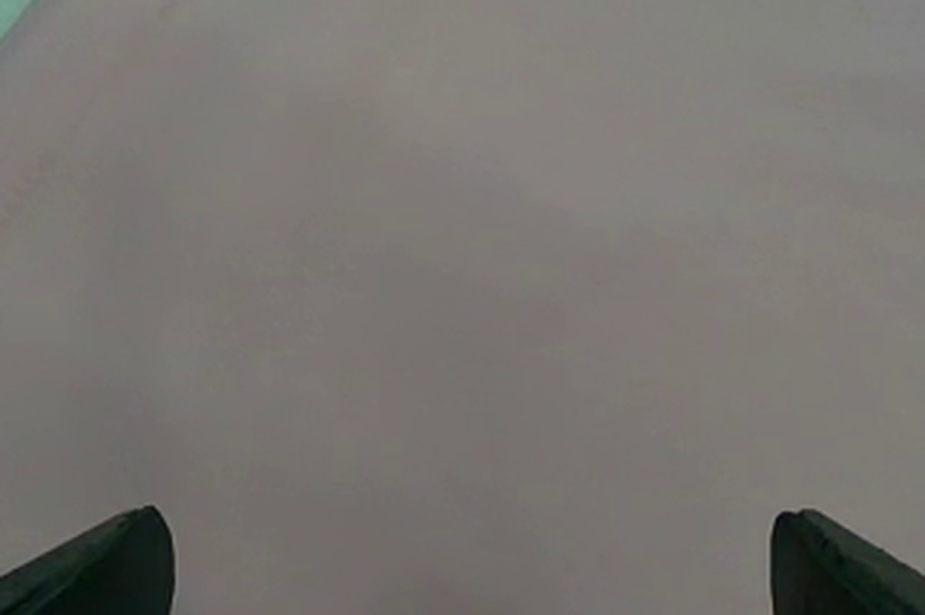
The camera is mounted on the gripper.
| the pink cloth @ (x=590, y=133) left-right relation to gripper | Right |
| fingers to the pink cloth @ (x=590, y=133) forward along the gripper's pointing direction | 0.142 m |
